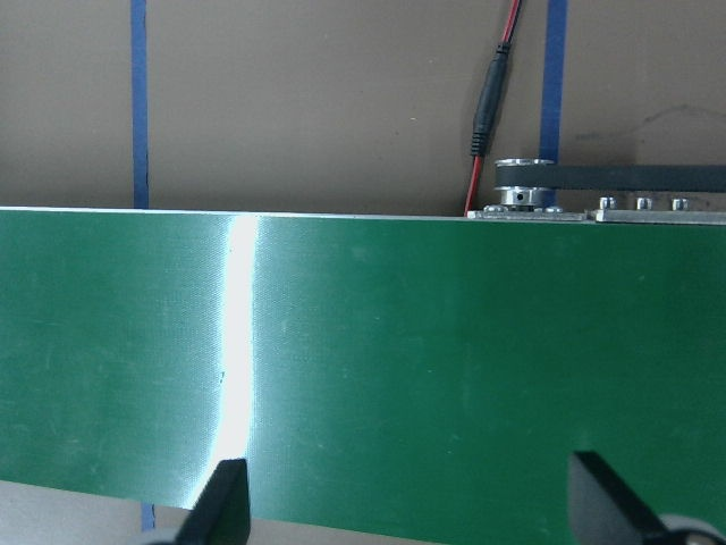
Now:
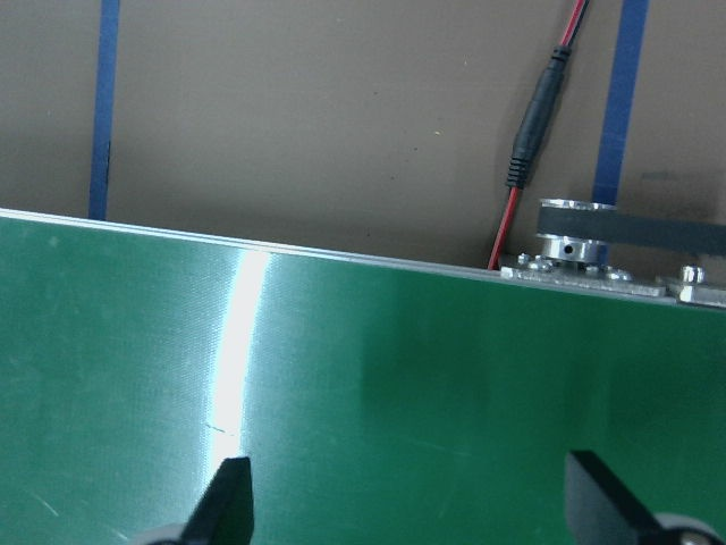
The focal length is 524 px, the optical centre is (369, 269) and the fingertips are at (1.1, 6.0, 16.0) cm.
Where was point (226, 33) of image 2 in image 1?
[235, 54]
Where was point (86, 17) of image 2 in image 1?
[119, 50]
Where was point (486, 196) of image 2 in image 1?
[455, 166]
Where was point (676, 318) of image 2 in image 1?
[596, 235]
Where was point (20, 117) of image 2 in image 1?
[70, 135]
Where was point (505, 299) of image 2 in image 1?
[470, 234]
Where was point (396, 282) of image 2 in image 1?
[371, 231]
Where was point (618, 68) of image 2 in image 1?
[549, 55]
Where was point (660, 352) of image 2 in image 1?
[587, 261]
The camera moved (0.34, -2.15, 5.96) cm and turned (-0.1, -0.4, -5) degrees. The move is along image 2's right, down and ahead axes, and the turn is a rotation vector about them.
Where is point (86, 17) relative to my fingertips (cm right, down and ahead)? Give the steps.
In image 1: (119, 50)
Lens distortion: small
With the camera's turn undone = (119, 50) rotated by (0.1, 0.4, 5) degrees = (143, 29)
Parallax in x = 143 − 86 = 57 px
Pixels from centre = 143 − 369 = -226 px
Depth = (focal length × move right − pixels from centre × move ahead) / parallax = (524 × 0.34 − (-226) × 5.96) / 57 = (178.16 − (-1346.96)) / 57 = 1525.12 / 57 = 26.8 cm
Right of the camera = (x − centre x) × depth / focal length = (86 − 369) × 26.8 / 524 = -14.5 cm
Down from the camera = (y − centre y) × depth / focal length = (17 − 269) × 26.8 / 524 = -12.9 cm
Offset = (right, down, depth) − fingertips = (-14.5, -12.9, 26.8) − (1.1, 6.0, 16.0) = (-15.6, -18.9, 10.8) cm
Would the fingertips close on that exact spot? no
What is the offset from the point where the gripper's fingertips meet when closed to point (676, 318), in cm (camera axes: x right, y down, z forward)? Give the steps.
In image 1: (596, 235)
Lens distortion: small
With the camera's turn undone = (596, 235) rotated by (0.1, 0.4, 5) degrees = (603, 254)
Parallax in x = 603 − 676 = -73 px
Pixels from centre = 603 − 369 = 234 px
Depth = (focal length × move right − pixels from centre × move ahead) / parallax = (524 × 0.34 − 234 × 5.96) / (-73) = (178.16 − 1394.64) / (-73) = -1216.48 / (-73) = 16.7 cm
Right of the camera = (x − centre x) × depth / focal length = (676 − 369) × 16.7 / 524 = 9.8 cm
Down from the camera = (y − centre y) × depth / focal length = (318 − 269) × 16.7 / 524 = 1.6 cm
Offset = (right, down, depth) − fingertips = (9.8, 1.6, 16.7) − (1.1, 6.0, 16.0) = (8.7, -4.4, 0.7) cm
Would the fingertips close on that exact spot? no
